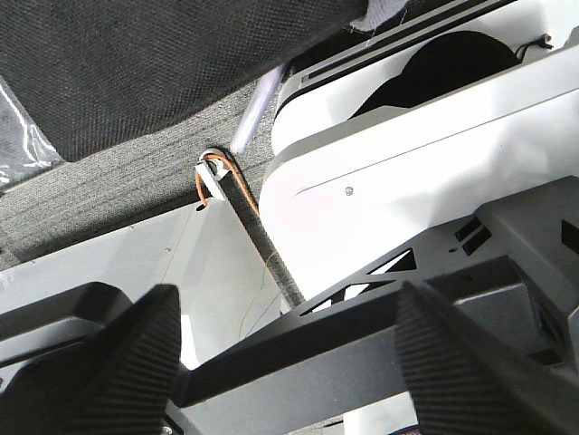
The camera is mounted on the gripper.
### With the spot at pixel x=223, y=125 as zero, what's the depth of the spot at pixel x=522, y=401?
-559 millimeters

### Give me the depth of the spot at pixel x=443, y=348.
92 millimeters

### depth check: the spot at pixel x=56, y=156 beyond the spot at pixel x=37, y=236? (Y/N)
N

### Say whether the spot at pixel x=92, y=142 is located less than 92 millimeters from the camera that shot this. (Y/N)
N

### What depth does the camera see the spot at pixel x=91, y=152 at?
212 millimeters

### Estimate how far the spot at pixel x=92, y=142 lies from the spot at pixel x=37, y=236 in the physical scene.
653 millimeters

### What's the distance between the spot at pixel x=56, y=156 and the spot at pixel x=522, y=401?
216 millimeters

